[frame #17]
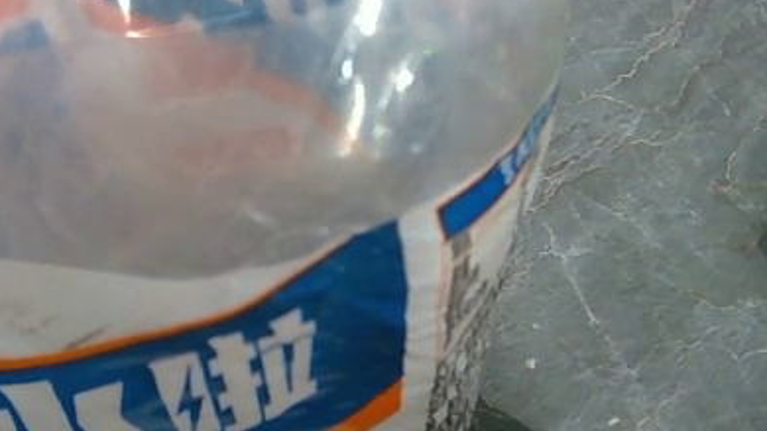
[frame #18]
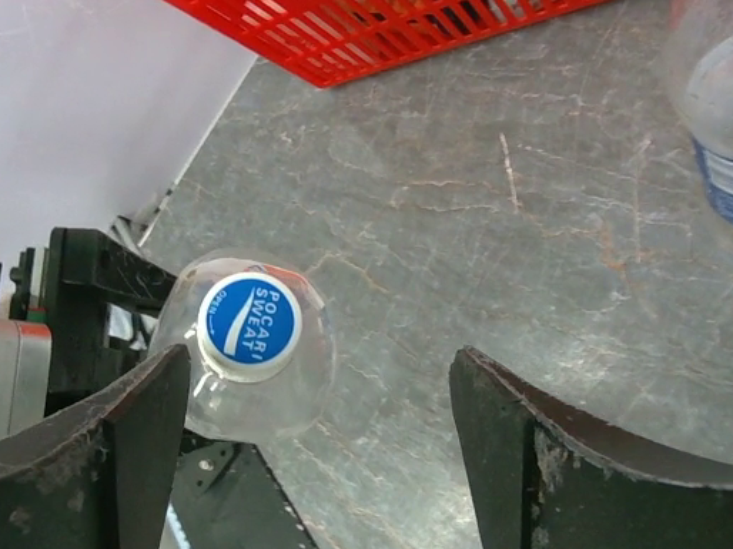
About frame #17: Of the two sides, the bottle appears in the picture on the left.
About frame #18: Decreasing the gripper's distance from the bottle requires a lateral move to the left.
